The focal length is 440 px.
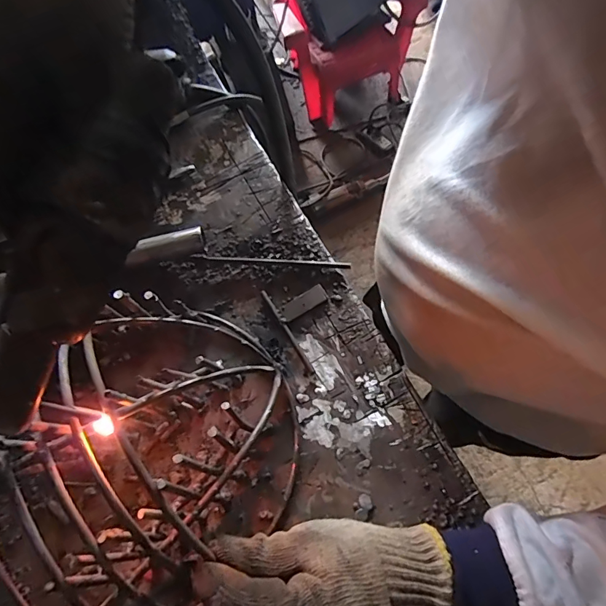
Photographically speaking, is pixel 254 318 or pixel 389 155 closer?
pixel 254 318

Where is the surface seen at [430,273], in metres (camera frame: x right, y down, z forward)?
(0.085, -0.019, 0.295)

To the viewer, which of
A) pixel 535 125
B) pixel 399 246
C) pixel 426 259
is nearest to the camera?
pixel 535 125

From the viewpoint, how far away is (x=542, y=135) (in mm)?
232

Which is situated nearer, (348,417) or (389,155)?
(348,417)

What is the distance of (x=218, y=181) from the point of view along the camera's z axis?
1.470 ft

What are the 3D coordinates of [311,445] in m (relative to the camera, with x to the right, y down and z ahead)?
(0.007, 0.109, 0.339)

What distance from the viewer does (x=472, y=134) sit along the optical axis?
273 millimetres

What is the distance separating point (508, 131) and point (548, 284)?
0.293 feet

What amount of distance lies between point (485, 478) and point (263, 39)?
1436 mm

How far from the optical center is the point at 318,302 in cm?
38.2

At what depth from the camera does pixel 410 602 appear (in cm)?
23.8

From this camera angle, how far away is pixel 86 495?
0.341 m

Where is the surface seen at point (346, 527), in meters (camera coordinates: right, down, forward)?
(0.026, 0.135, 0.266)

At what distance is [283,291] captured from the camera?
0.392 meters

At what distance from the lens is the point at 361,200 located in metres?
1.429

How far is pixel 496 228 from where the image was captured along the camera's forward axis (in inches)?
10.15

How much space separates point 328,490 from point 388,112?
4.893 ft

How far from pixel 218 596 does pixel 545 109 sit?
306mm

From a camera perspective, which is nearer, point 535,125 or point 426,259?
point 535,125

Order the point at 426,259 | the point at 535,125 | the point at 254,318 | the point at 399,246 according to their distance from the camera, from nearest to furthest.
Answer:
the point at 535,125 → the point at 426,259 → the point at 399,246 → the point at 254,318

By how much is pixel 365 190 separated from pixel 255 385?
117.7cm

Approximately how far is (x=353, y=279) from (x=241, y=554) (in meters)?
1.142
